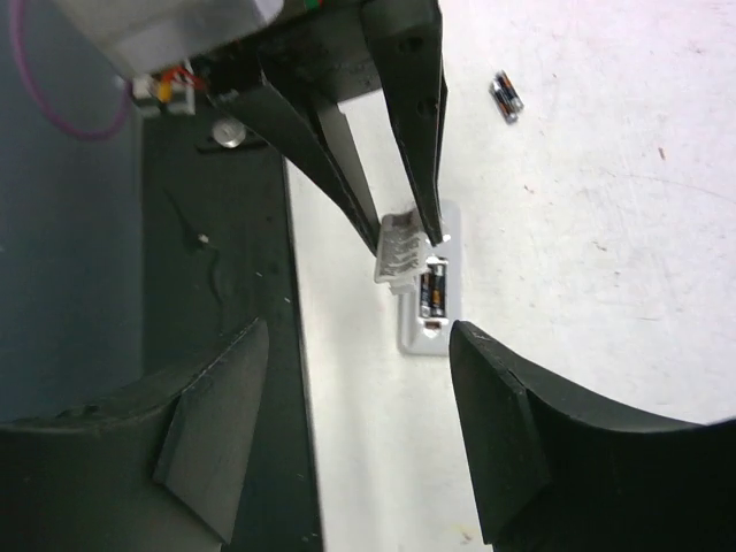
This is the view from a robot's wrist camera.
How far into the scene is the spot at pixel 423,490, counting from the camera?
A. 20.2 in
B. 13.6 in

B

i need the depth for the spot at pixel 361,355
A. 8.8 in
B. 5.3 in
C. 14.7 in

C

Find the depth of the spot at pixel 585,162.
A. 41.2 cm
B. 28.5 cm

A

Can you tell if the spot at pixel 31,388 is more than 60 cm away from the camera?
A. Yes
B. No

B

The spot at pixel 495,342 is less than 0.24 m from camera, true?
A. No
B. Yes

B

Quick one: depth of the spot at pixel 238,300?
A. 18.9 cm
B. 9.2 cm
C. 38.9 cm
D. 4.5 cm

C

